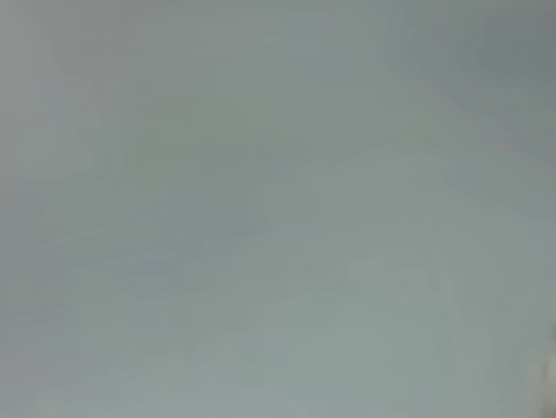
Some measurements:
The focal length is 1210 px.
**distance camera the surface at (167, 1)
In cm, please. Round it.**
27

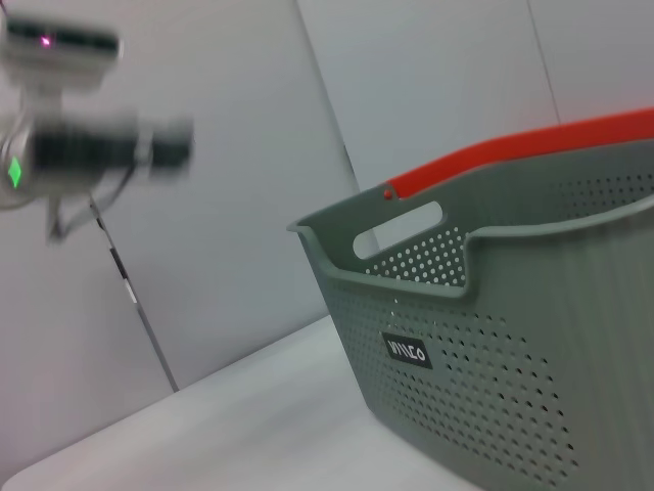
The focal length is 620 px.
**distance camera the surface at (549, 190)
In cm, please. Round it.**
60

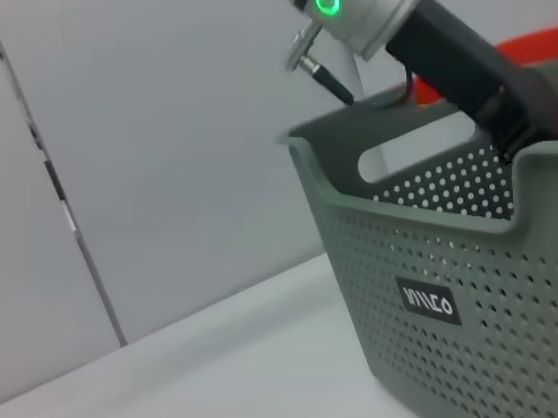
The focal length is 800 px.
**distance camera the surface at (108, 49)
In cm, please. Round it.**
83

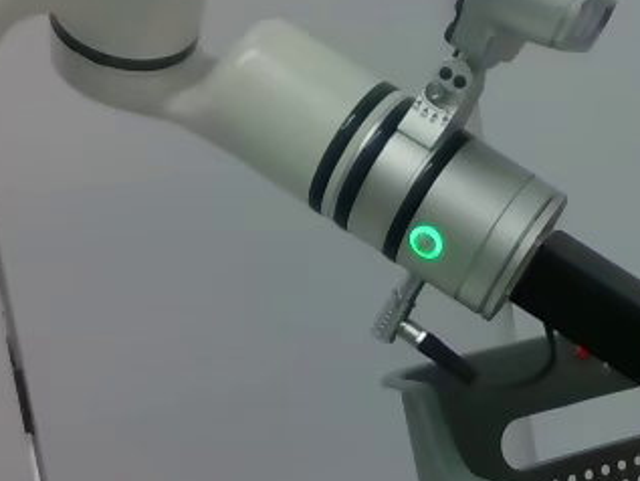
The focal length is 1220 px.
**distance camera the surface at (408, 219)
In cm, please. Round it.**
51

